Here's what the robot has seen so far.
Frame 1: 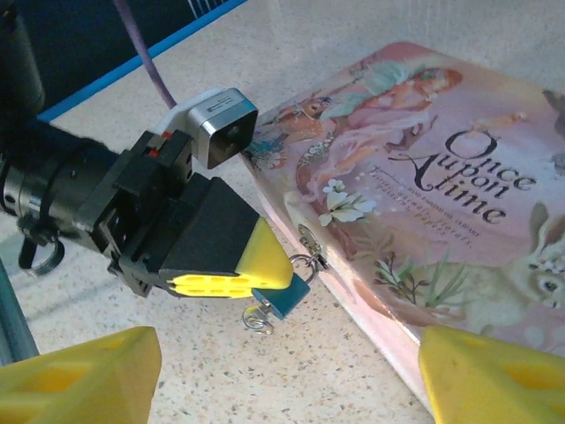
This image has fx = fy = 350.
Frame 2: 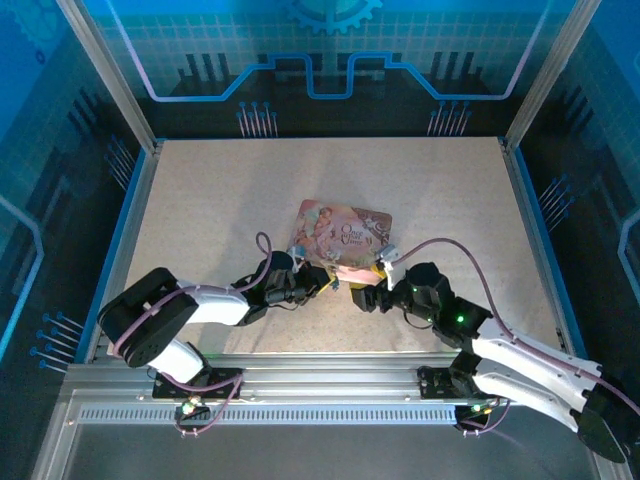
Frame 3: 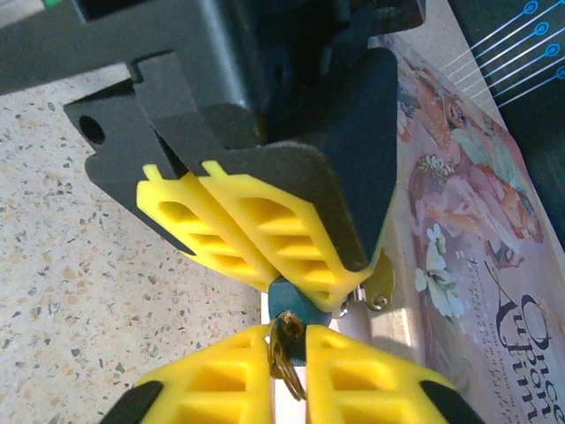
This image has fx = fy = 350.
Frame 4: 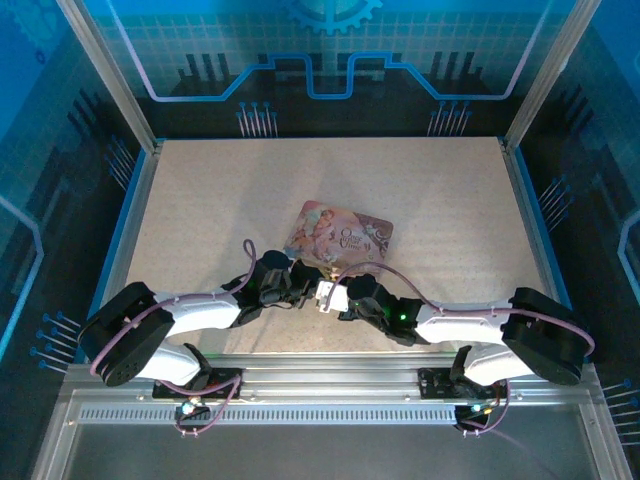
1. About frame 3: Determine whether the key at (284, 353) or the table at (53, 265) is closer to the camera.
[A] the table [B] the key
B
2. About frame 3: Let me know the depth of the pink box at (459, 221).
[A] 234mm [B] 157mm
B
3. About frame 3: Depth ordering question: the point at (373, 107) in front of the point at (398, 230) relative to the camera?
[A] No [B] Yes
B
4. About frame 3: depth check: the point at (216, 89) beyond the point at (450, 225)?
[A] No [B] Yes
A
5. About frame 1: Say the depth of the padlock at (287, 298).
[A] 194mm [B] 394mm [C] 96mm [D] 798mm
A
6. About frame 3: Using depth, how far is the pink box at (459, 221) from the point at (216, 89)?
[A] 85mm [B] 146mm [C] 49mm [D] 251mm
B
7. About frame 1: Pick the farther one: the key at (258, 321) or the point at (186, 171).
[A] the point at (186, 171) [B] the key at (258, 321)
B
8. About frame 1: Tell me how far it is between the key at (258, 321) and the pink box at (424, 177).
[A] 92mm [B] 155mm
B
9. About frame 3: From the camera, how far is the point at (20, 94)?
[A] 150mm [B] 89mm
A
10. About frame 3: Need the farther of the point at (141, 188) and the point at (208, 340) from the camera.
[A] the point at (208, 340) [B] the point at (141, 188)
A
